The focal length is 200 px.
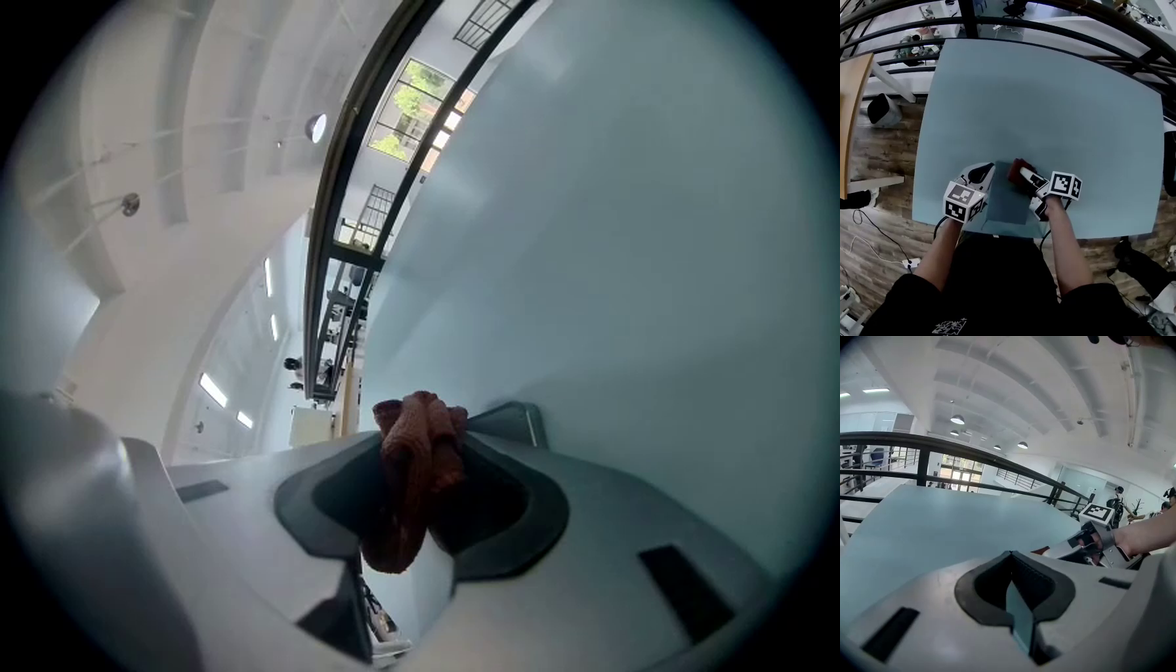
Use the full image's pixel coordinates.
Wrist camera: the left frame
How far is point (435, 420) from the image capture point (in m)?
0.092

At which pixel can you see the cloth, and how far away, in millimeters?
[418, 466], 71 millimeters

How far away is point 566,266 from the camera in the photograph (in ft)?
0.296

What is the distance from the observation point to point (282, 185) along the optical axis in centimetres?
315.8

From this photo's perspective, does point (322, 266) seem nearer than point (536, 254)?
No

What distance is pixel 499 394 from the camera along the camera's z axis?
0.113m

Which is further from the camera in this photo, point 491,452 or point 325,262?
point 325,262

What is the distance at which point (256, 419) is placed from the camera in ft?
14.422

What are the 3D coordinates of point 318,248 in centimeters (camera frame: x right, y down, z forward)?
(-36.1, -29.7, 61.3)

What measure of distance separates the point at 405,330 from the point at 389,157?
6932mm

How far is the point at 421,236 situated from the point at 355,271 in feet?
10.969

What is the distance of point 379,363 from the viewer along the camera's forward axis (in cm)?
39.0

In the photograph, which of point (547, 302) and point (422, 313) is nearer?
point (547, 302)

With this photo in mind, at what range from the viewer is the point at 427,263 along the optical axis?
0.885 feet

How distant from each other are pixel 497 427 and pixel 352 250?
2.353ft

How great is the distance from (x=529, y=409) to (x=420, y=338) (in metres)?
0.164

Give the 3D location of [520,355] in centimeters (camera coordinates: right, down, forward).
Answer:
(5.8, 1.3, 10.8)

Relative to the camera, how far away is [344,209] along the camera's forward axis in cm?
429.9
